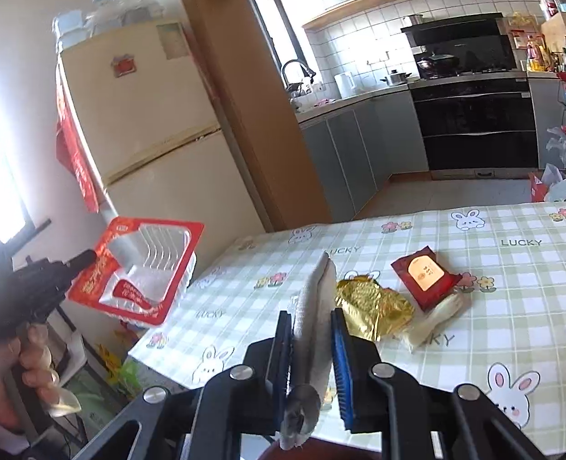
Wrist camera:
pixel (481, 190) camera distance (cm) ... 158.2
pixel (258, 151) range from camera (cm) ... 103.9
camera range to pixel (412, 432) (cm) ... 4.5
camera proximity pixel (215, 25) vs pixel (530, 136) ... pixel (215, 25)
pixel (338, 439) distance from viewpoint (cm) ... 26.1
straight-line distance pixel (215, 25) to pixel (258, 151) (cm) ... 56.1
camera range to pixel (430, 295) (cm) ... 38.7
